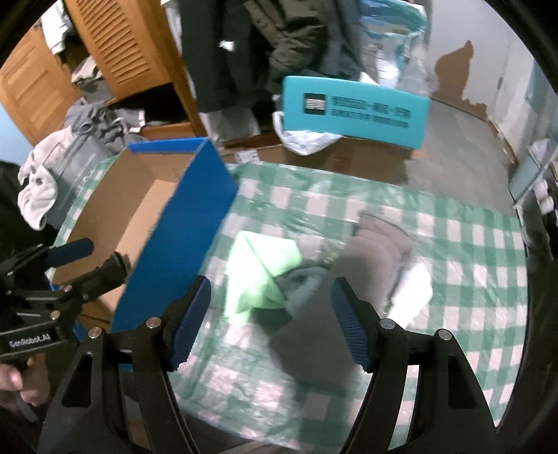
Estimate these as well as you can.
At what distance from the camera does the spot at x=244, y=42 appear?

Around 38.9 cm

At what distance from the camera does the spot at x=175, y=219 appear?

Around 22.4 cm

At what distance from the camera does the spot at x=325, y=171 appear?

Around 33.1 cm

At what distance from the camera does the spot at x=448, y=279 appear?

Around 23.3 cm

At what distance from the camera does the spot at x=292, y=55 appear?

Around 35.4 cm

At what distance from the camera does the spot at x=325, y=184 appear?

Around 32.6 cm

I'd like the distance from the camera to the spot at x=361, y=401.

Around 18.3 cm

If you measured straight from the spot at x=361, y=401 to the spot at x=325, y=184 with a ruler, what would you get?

Around 31.8 cm

